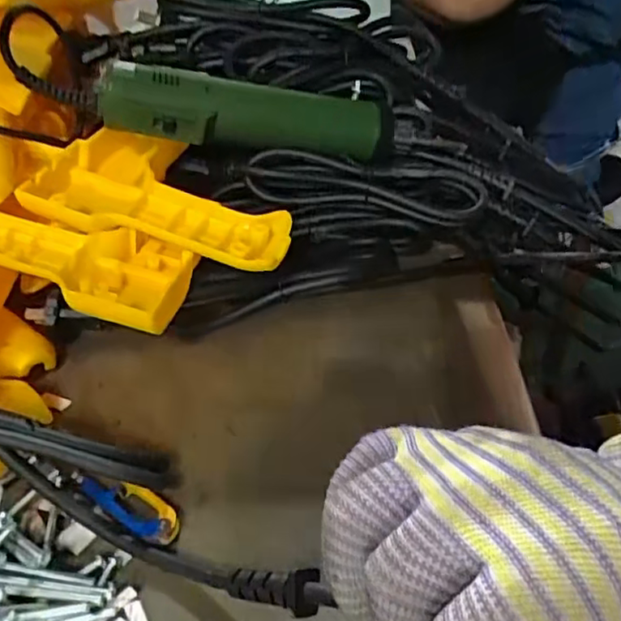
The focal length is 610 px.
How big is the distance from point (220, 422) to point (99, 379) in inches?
3.21

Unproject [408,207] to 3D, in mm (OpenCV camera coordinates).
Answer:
(63, -66, 395)

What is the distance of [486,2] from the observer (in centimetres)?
102.4

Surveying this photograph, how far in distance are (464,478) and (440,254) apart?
10.80 inches

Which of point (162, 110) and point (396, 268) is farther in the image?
point (396, 268)

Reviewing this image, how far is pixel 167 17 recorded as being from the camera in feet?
1.417

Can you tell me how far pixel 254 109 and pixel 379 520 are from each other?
0.282 metres

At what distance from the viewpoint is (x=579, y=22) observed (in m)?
0.870

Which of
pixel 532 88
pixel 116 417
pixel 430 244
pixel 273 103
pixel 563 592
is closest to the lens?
pixel 563 592

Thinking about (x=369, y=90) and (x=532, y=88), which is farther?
(x=532, y=88)

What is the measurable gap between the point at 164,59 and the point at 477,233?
258 mm

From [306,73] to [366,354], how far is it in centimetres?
21.8

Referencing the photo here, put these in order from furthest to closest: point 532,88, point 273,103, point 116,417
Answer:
1. point 532,88
2. point 273,103
3. point 116,417

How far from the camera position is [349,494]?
0.170 metres

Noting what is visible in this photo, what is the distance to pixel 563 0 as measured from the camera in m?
0.818

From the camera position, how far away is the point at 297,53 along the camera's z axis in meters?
0.439

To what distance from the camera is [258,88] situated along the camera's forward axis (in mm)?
376

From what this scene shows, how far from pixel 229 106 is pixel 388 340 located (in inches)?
6.68

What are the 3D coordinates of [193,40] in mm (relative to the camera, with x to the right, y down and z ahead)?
(-83, -192, 437)

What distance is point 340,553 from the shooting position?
168 millimetres

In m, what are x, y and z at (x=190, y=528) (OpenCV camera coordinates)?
(-0.055, 0.101, 0.284)

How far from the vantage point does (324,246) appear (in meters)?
0.419

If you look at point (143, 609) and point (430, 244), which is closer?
point (143, 609)
